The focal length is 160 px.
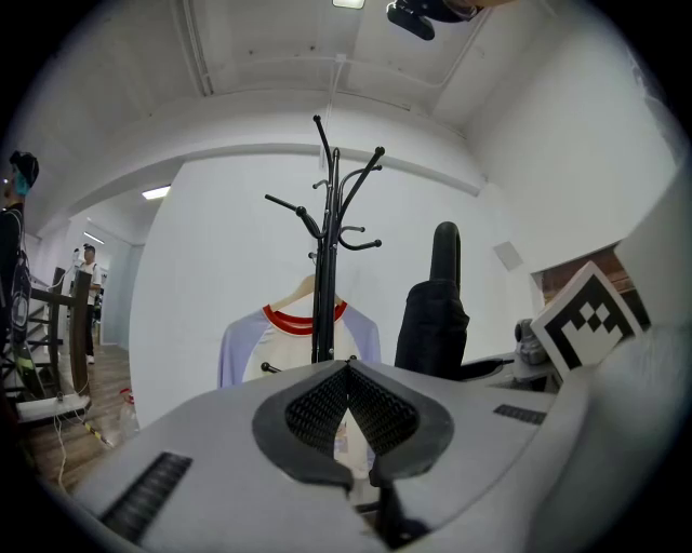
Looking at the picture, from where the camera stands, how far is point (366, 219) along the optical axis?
0.853 m

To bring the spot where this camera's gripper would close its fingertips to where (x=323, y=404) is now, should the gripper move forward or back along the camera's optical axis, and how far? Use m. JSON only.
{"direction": "back", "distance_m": 0.032}

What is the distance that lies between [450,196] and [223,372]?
156.2 centimetres

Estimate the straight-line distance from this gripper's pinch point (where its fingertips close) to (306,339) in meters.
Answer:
0.323

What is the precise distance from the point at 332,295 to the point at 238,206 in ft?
2.564

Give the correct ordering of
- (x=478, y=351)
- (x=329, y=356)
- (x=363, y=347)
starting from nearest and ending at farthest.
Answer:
(x=329, y=356)
(x=363, y=347)
(x=478, y=351)

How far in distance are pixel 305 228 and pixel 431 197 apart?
89.8 cm

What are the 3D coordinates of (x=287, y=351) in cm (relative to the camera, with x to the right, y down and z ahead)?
(-14.7, 18.5, 36.6)

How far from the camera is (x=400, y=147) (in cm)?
103.1

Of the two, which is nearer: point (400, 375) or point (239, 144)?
point (400, 375)

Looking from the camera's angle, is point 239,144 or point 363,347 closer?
point 363,347

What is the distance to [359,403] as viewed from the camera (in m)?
0.090

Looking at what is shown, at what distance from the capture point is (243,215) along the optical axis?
0.739 m

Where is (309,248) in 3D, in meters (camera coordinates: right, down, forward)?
(-0.175, -0.129, 0.751)

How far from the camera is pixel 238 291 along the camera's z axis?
2.091 ft

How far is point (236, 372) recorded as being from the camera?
11.74 inches

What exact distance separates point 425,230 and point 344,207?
27.45 inches

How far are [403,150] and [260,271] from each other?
4.247 feet

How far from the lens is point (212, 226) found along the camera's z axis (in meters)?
0.693

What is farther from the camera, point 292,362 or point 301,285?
point 301,285

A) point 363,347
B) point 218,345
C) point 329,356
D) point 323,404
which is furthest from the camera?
point 218,345

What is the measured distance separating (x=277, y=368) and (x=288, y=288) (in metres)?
0.387

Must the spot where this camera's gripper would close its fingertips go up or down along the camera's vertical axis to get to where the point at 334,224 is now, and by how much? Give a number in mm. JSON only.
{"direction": "up", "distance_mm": 192}

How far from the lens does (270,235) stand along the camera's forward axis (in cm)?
73.4

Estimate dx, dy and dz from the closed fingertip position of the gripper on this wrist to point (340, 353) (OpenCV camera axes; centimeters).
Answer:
(-2.8, 17.0, 33.1)

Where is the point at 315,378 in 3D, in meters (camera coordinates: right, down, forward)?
(-0.017, 0.056, 0.080)

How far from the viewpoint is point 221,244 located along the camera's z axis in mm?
677
